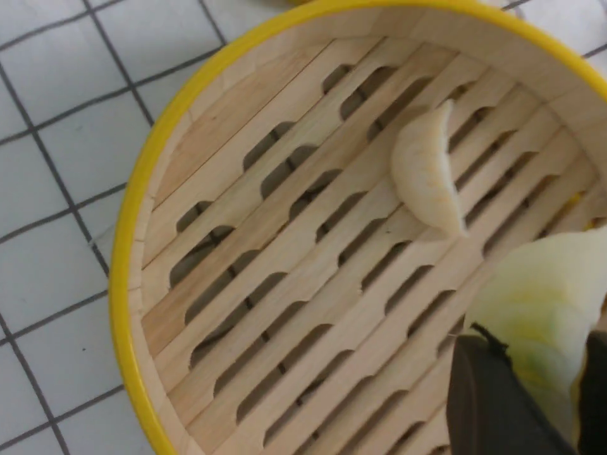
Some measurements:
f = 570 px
(1) The pale green dumpling at x=552, y=277 or point x=145, y=353, farther from camera?
Solution: Point x=145, y=353.
(2) Compute the depth of the steamer at x=119, y=285 in camera coordinates.
Solution: 20.6 cm.
(3) Depth reading at point x=152, y=284?
Solution: 24.5 cm.
(4) What is the direct line distance between the steamer at x=119, y=285 and point x=145, y=353?
Solution: 3.7 cm.
(5) How far does point x=347, y=159 lie from the point of view of this shot?
Solution: 27.1 cm.
